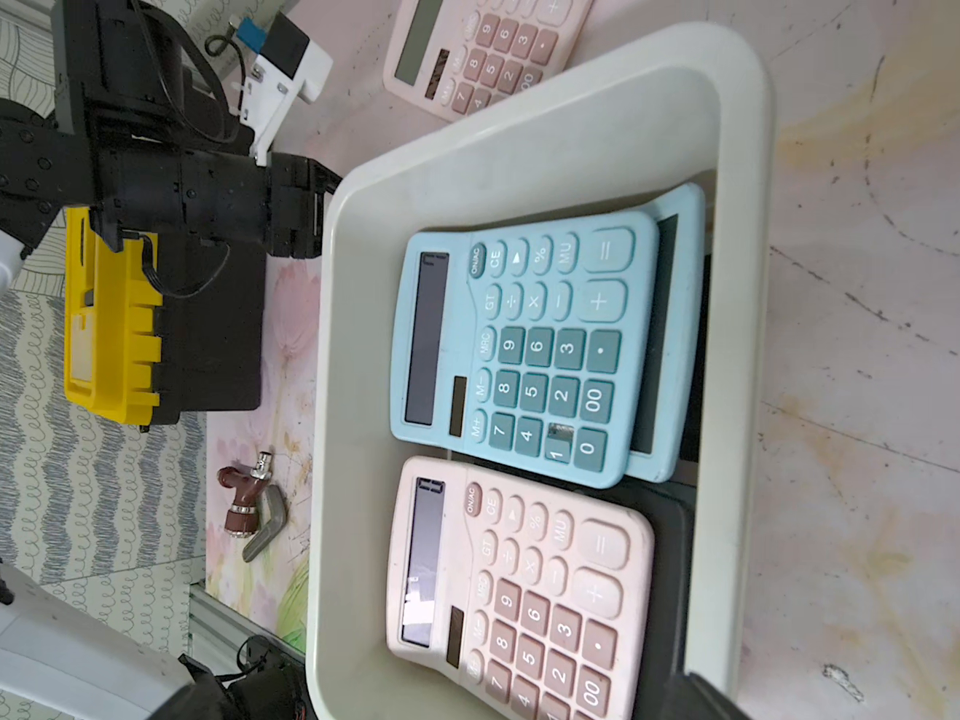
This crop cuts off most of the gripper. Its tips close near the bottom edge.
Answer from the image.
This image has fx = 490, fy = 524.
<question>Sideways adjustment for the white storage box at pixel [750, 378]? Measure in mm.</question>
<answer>88 mm to the right</answer>
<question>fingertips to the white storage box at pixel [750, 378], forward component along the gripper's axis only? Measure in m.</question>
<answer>0.068 m</answer>
